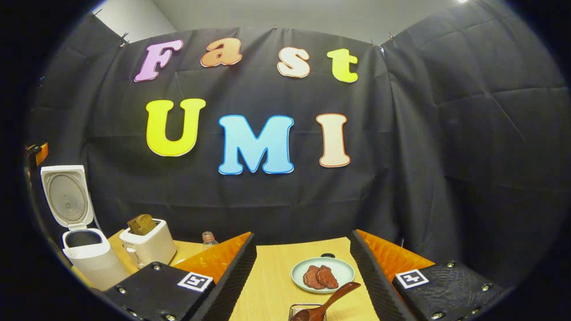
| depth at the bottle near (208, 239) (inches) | 16.5 |
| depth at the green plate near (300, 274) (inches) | 18.9 |
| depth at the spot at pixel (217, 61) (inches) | 31.8 |
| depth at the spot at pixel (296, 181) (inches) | 34.0 |
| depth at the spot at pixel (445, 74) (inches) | 22.2 |
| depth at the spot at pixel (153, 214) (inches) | 28.8 |
